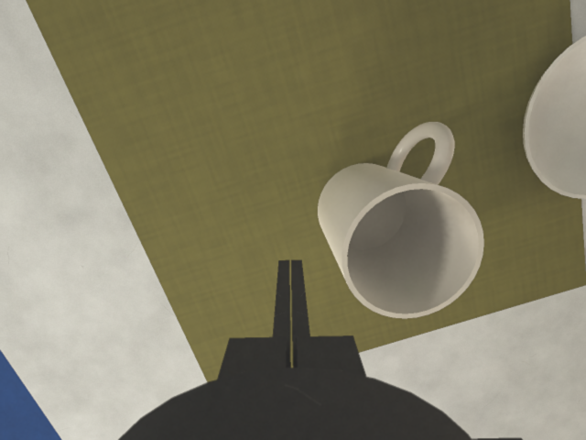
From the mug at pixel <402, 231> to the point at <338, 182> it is 7.8 cm.
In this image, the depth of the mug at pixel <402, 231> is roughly 27.5 cm.
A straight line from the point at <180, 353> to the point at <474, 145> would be 32.9 cm long.
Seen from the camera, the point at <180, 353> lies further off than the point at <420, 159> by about 4.1 cm.
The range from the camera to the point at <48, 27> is 23.2 cm.
